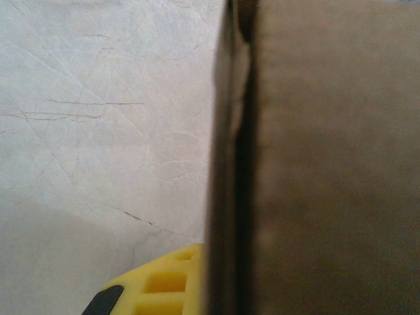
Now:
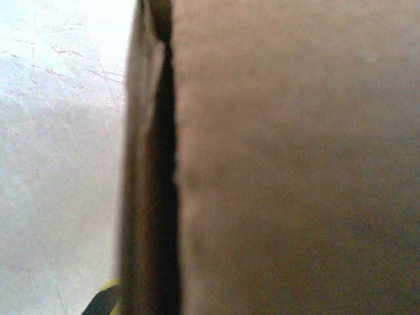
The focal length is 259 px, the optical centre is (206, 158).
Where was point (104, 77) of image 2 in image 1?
[25, 118]
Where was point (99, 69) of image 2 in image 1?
[17, 112]
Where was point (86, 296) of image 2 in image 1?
out of view
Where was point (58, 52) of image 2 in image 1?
out of view
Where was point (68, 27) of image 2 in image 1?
out of view
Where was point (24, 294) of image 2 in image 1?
out of view
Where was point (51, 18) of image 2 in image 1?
out of view
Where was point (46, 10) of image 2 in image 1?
out of view
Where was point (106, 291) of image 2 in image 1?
on the gripper
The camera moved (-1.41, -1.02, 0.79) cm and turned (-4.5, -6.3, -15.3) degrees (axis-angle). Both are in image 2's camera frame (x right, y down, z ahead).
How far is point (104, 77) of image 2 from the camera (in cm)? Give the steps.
Match in image 1: (25, 118)
Lens distortion: small
With the camera's turn undone = (25, 118) rotated by (4.5, 6.3, 15.3) degrees = (79, 59)
Shift in x = 79 - 104 = -25 px
Pixels from centre = 79 - 206 = -127 px
Depth = (focal length · move right - pixels from centre · move ahead) / shift = (259 · (-1.41) - (-127) · 0.79) / (-25) = (-365.19 - (-100.33)) / (-25) = -264.86 / (-25) = 10.6 cm
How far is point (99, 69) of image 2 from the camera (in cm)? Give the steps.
Match in image 1: (17, 112)
Lens distortion: small
With the camera's turn undone = (17, 112) rotated by (4.5, 6.3, 15.3) degrees = (74, 52)
Shift in x = 74 - 99 = -25 px
Pixels from centre = 74 - 206 = -132 px
Depth = (focal length · move right - pixels from centre · move ahead) / shift = (259 · (-1.41) - (-132) · 0.79) / (-25) = (-365.19 - (-104.28)) / (-25) = -260.91 / (-25) = 10.4 cm
